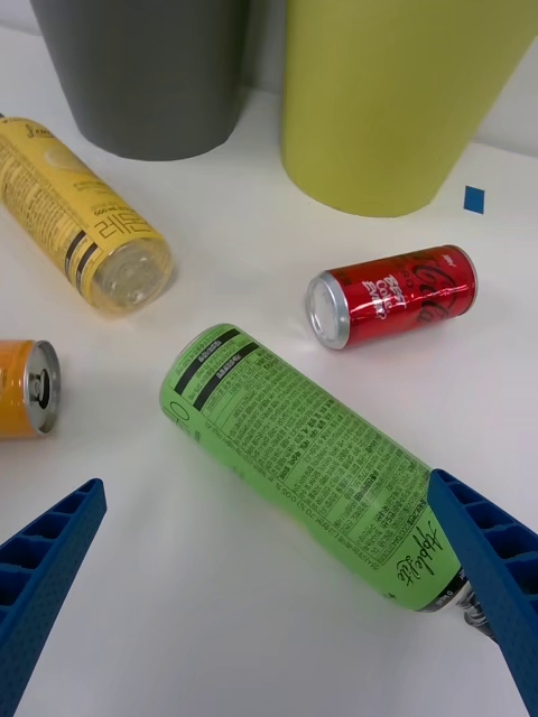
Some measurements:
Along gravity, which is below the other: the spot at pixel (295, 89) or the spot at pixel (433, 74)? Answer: The spot at pixel (295, 89).
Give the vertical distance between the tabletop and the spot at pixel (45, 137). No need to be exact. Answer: 61 millimetres.
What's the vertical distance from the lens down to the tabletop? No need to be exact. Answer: 249 millimetres.
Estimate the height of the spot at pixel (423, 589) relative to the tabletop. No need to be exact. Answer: 52 millimetres.
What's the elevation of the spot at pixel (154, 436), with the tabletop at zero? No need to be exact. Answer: 0 millimetres.
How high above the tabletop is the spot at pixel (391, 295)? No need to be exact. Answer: 48 millimetres.
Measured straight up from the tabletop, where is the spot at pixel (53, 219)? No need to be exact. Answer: 56 millimetres.
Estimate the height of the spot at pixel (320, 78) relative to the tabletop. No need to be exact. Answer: 99 millimetres.
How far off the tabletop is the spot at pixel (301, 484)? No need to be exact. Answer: 55 millimetres.
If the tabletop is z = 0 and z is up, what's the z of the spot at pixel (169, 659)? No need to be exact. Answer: 0 millimetres.
